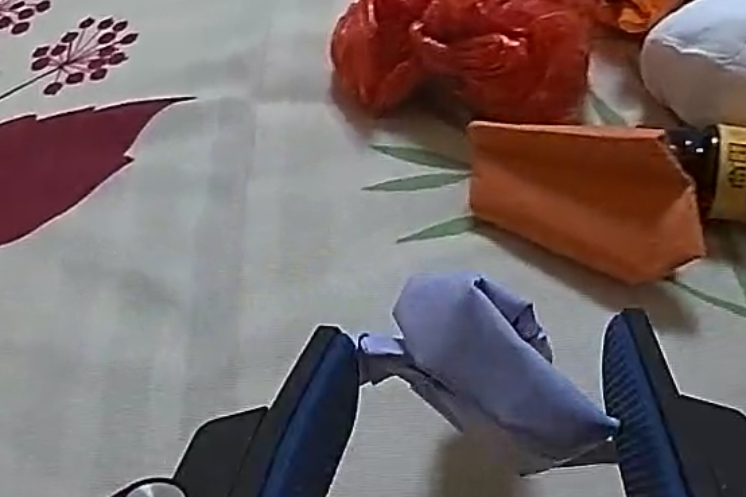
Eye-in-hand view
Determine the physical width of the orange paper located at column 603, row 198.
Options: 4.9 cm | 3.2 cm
3.2 cm
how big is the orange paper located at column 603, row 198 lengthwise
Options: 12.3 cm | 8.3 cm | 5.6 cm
5.6 cm
